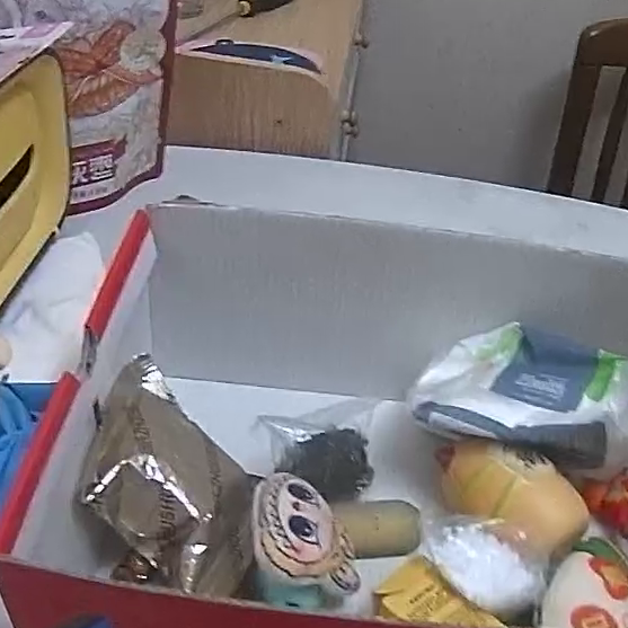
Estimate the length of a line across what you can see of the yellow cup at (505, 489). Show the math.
Physical size ≈ 7.6 cm
Opposite edges: (444, 455), (584, 533)
Size in pixels = √((584 − 444)² + (533 − 455)²) = 160 px
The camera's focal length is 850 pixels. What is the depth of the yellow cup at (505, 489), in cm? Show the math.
Distance from the camera = focal length × physical size ÷ size in pixels = 850 × 7.6 ÷ 160 = 40.4 cm
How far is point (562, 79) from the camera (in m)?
1.213
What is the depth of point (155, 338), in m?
0.439
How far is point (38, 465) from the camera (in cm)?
27.3
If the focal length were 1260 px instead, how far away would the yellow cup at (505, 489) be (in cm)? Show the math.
Distance from the camera = focal length × physical size ÷ size in pixels = 1260 × 7.6 ÷ 160 = 59.9 cm
